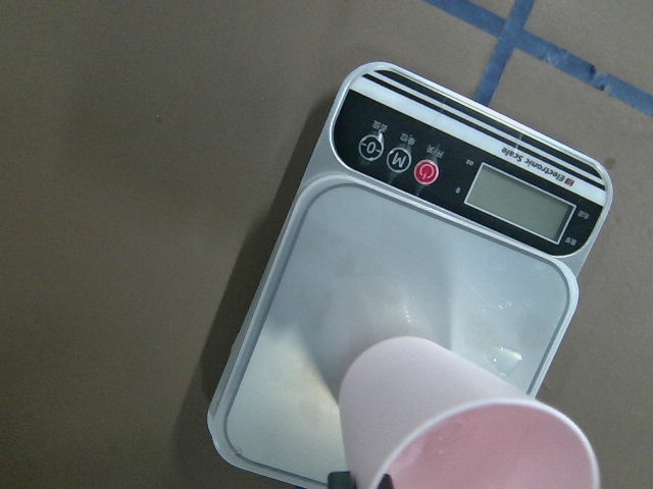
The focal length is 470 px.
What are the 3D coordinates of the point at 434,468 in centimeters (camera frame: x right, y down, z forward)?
(4.3, 9.0, 19.2)

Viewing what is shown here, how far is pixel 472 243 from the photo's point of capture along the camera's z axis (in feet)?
0.720

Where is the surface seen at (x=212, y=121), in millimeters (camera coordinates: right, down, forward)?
(-56, -62, 234)

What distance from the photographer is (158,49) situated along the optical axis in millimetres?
226

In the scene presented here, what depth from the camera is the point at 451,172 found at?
0.227m

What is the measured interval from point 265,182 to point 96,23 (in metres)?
0.107

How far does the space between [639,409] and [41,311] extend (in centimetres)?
33.9

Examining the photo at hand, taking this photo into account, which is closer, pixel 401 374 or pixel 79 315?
pixel 401 374

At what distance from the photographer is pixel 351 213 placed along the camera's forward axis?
21.2 cm

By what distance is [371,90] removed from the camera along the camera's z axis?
219mm

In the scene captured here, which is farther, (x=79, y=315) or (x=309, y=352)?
(x=79, y=315)

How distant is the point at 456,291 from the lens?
222 millimetres

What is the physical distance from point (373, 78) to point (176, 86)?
0.312 feet

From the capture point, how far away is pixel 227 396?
0.719ft

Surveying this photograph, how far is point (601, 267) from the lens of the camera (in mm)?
264

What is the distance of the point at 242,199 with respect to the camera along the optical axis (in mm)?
241

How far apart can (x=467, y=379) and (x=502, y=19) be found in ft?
0.586

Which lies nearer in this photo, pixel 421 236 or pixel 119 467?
pixel 421 236

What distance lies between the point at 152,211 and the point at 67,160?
0.151ft

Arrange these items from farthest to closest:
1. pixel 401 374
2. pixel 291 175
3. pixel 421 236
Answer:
pixel 291 175 → pixel 421 236 → pixel 401 374

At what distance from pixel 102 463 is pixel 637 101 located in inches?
13.61

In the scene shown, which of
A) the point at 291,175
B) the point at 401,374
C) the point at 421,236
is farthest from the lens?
the point at 291,175

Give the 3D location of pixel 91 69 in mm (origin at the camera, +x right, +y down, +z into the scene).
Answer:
(-112, -84, 225)
